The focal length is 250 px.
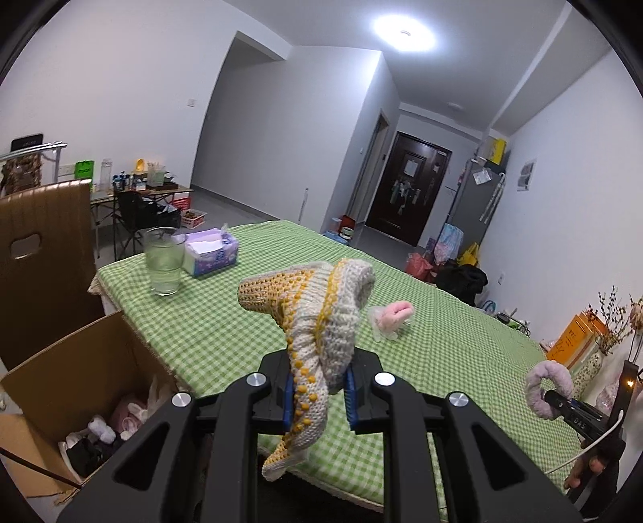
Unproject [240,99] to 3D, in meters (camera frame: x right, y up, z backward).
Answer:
(-1.219, 2.665, -3.024)

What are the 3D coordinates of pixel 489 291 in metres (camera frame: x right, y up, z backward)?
(1.588, -0.192, -1.889)

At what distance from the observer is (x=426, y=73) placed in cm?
225.8

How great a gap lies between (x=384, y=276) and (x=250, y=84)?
12.403ft

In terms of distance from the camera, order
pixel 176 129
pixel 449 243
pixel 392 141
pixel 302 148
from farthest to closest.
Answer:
pixel 392 141, pixel 302 148, pixel 449 243, pixel 176 129

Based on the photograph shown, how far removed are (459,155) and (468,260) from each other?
264.2 cm

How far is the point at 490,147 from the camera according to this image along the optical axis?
2675mm

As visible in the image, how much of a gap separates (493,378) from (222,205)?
3.764 meters

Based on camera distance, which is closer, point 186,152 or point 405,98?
point 186,152

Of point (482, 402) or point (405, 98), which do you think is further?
point (405, 98)

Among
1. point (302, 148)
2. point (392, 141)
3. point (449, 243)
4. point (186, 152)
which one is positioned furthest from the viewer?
point (392, 141)

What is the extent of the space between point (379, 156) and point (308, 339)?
15.759 feet

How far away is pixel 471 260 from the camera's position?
8.694ft

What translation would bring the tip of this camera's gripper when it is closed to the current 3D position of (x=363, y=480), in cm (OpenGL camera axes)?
(5.4, -21.1, -7.8)

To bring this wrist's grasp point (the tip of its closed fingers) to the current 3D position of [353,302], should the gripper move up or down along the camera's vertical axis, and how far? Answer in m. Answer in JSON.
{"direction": "up", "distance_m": 0.023}

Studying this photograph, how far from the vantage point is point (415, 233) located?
477.4cm

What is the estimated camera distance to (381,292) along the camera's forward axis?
68.5cm

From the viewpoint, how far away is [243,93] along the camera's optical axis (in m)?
2.979

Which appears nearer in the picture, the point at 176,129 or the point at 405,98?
the point at 176,129

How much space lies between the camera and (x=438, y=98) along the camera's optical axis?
2936 millimetres

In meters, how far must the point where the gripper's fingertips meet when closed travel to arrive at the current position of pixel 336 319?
0.048

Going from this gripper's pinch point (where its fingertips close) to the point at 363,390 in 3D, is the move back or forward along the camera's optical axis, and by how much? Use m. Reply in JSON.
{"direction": "back", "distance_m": 0.057}

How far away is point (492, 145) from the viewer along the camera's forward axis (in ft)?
8.375

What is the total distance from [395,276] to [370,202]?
4366mm

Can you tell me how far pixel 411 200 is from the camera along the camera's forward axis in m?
4.624

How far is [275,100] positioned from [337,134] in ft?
3.655

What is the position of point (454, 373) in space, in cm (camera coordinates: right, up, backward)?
(29.2, -21.8, -43.9)
